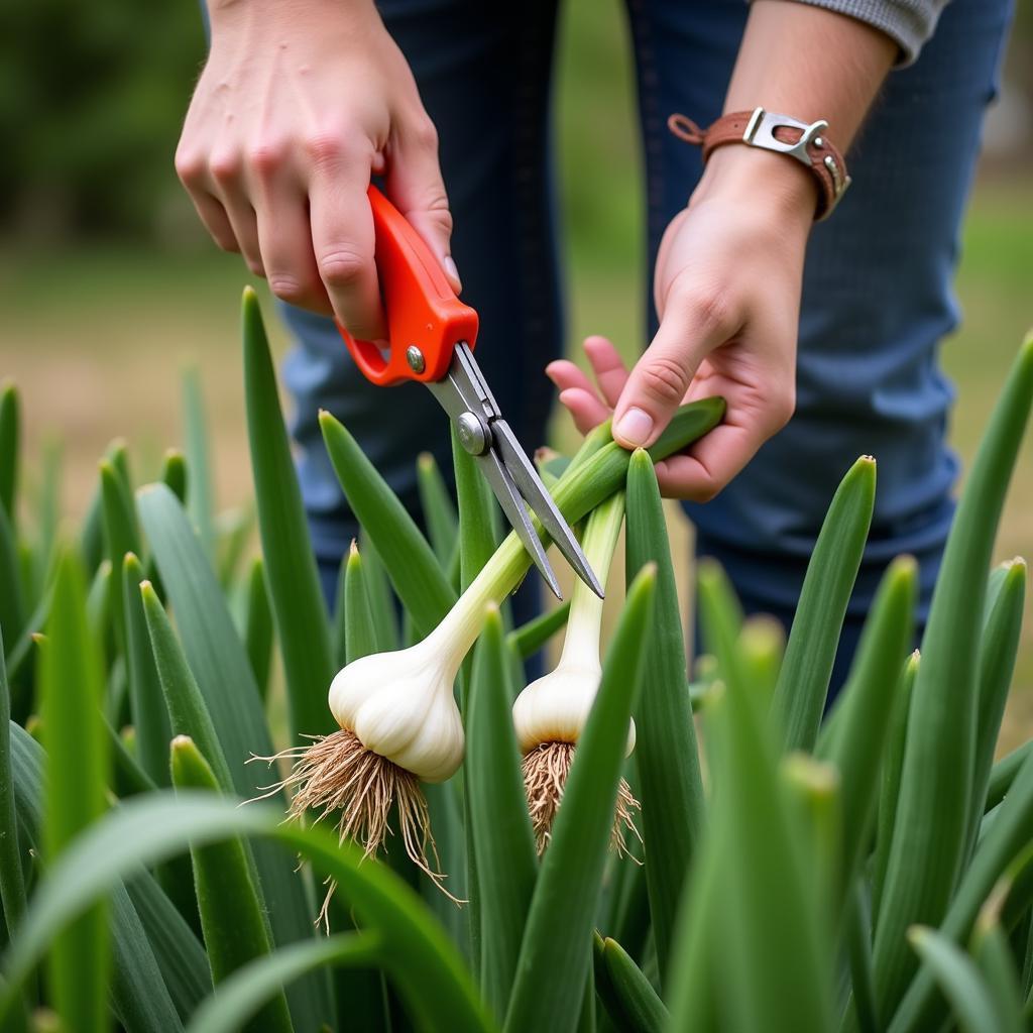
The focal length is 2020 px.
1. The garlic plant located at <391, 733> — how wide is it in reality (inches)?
2.1
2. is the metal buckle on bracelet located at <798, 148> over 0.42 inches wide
Yes
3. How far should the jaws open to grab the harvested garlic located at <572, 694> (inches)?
1.7
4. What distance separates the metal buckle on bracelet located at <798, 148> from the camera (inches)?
35.7
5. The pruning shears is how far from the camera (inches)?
34.0
